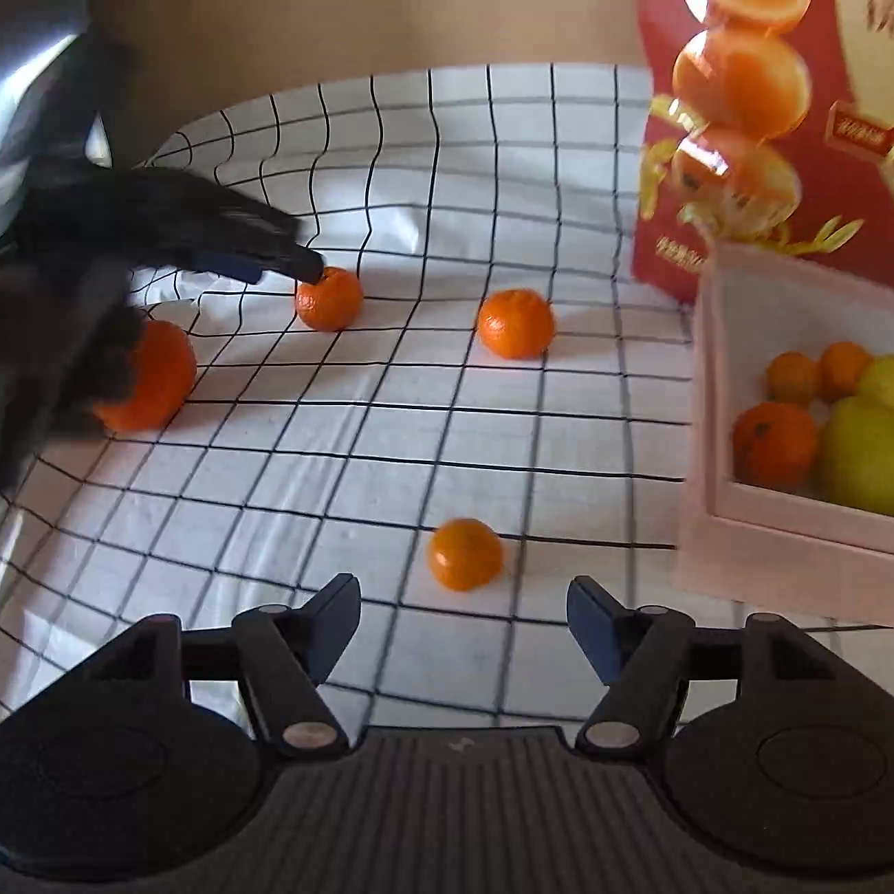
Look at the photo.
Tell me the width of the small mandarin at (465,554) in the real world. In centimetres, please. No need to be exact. 3 centimetres
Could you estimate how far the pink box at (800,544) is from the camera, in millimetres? 149 millimetres
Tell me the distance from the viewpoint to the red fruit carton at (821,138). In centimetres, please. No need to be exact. 19 centimetres
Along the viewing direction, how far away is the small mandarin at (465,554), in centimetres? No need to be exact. 19 centimetres
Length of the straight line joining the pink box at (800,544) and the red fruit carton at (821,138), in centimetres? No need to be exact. 24 centimetres
